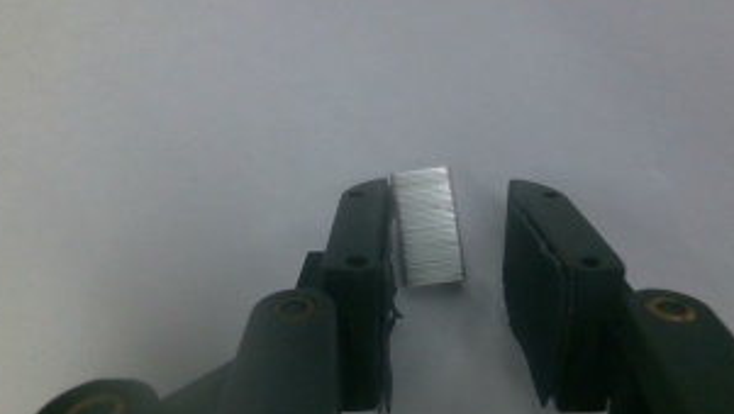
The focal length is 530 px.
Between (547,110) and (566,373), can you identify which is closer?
(566,373)

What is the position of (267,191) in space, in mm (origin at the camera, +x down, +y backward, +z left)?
(-4, -123, 23)

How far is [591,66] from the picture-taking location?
0.118 meters

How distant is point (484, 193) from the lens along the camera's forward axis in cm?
11.8

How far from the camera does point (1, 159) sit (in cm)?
13.1

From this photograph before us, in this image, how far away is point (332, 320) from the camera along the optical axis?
0.066m

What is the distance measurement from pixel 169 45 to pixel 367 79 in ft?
0.160

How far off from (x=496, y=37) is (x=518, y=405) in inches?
3.25

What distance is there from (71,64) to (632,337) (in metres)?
0.134

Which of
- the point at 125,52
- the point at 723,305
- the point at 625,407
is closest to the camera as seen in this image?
the point at 625,407

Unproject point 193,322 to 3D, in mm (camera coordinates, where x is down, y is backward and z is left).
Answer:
(26, -122, 38)

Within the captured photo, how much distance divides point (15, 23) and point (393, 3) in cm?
9.3

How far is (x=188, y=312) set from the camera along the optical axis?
12.2 centimetres

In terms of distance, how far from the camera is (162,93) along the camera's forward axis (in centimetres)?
12.8

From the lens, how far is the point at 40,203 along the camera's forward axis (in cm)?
12.9

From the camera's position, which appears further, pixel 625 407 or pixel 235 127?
pixel 235 127

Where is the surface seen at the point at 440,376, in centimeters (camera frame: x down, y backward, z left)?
(3.6, -11.5, -1.6)

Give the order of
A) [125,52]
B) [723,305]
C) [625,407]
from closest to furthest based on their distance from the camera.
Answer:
[625,407], [723,305], [125,52]

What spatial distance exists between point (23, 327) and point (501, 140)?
117mm

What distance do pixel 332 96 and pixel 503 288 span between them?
5.8cm

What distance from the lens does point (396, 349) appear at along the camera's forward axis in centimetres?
11.7

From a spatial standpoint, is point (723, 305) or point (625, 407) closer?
point (625, 407)

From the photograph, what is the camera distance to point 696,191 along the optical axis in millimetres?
112
